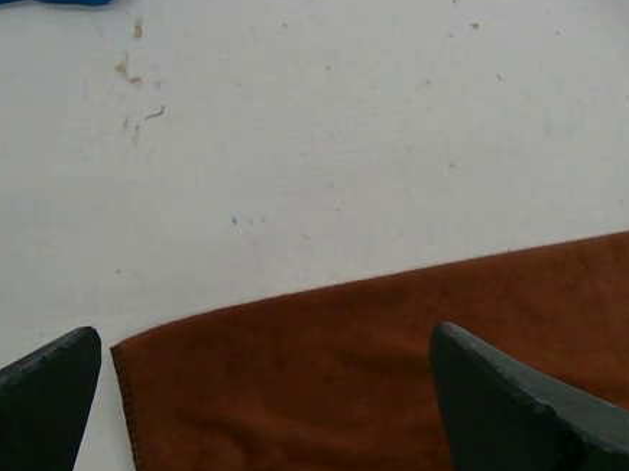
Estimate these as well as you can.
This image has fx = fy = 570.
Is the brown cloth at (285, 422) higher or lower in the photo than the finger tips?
lower
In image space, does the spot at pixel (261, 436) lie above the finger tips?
no
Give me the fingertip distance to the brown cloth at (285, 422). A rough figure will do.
~0.19 m
